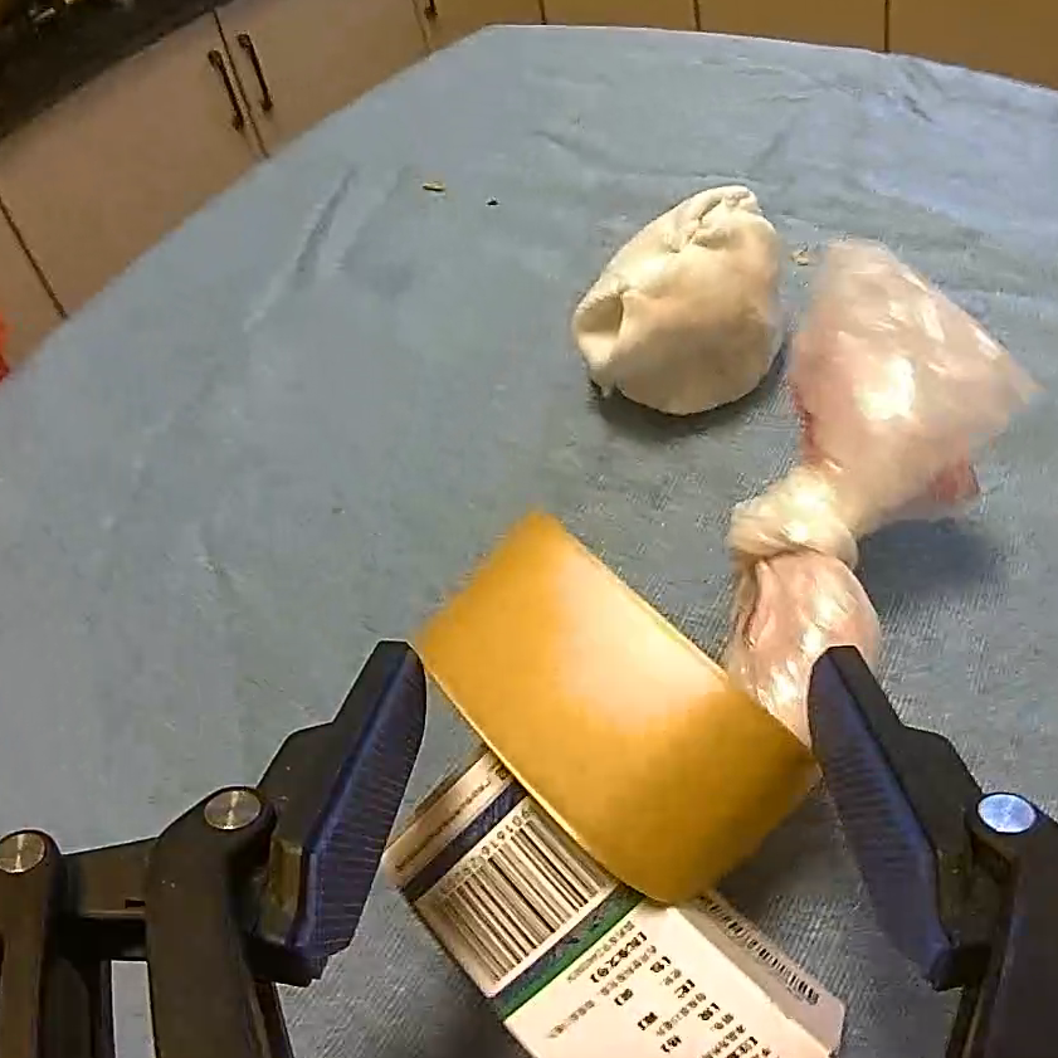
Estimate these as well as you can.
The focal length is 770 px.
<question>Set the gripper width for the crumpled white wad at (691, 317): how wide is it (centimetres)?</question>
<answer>My estimate is 6.5 cm.</answer>
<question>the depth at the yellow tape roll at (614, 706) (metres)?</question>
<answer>Somewhere near 0.110 m.</answer>
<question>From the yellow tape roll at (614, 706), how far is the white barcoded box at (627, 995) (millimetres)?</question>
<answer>That's roughly 47 mm.</answer>
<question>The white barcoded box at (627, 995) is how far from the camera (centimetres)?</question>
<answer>Roughly 9.7 cm.</answer>
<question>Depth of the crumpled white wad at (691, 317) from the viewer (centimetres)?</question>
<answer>Roughly 19.7 cm from the viewpoint.</answer>
